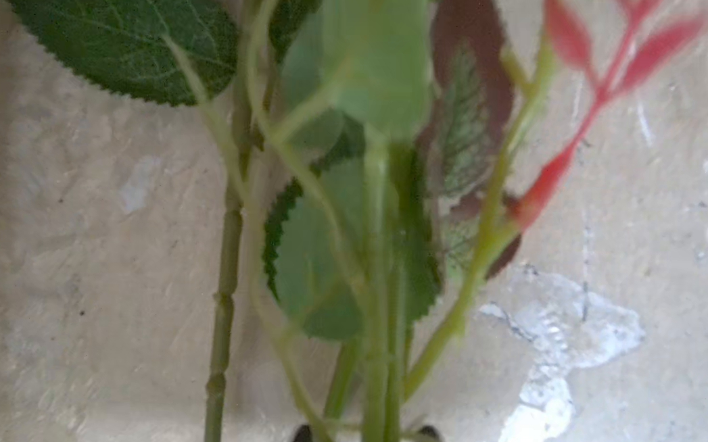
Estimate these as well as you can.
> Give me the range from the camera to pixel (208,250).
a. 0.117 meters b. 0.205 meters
a
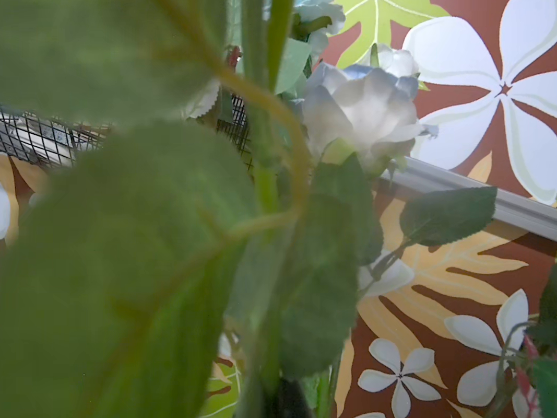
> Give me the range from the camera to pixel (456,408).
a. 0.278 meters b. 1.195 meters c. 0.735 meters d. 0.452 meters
d
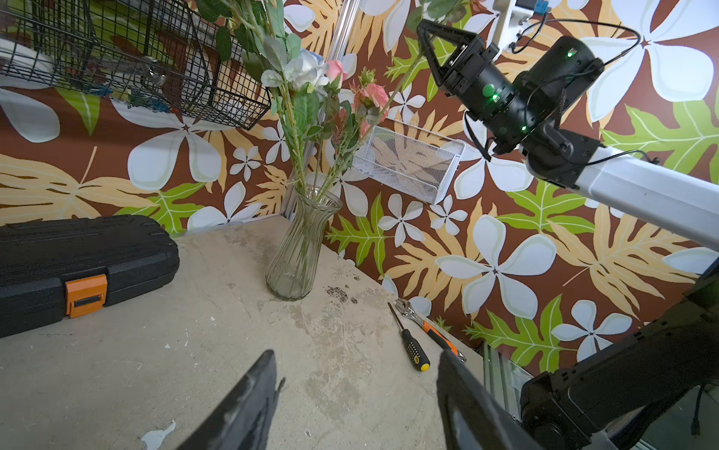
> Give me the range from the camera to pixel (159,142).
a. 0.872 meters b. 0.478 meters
b
